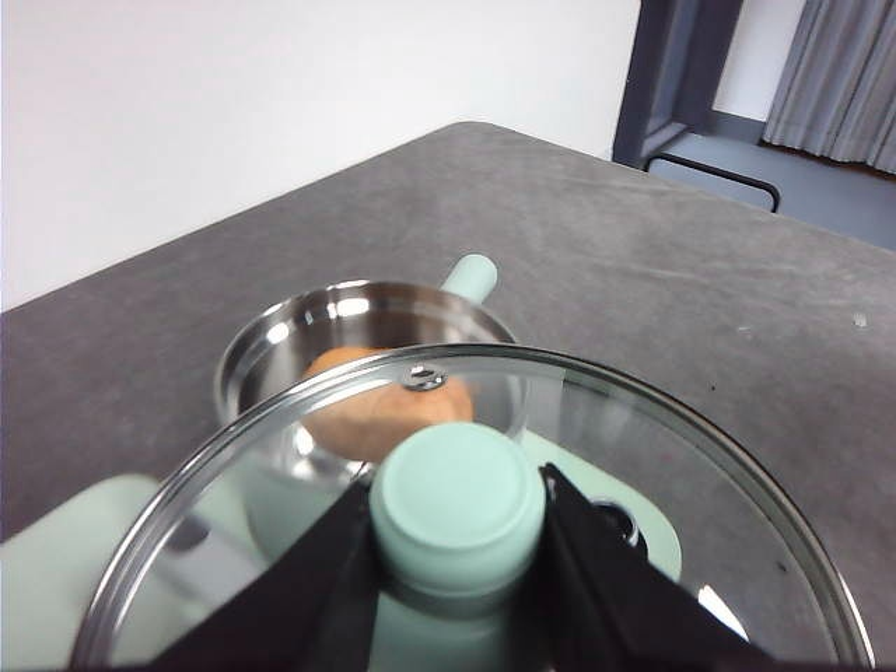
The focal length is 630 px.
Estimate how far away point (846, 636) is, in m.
0.13
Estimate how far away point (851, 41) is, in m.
2.76
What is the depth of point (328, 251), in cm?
67.8
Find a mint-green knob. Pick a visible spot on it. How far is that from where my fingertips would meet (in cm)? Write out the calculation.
Where the fingertips would meet: at (463, 489), depth ≈ 12.3 cm
Mint-green knob: at (458, 493), depth ≈ 10.6 cm
Ahead = object depth − fingertip depth = 10.6 − 12.3 = -1.7 cm
Right of the fingertips ≈ -0.1 cm
Down from the fingertips ≈ -0.3 cm
Distance = √(ahead² + right² + down²) = √((-1.7)² + (-0.1)² + (-0.3)²) = 1.7 cm
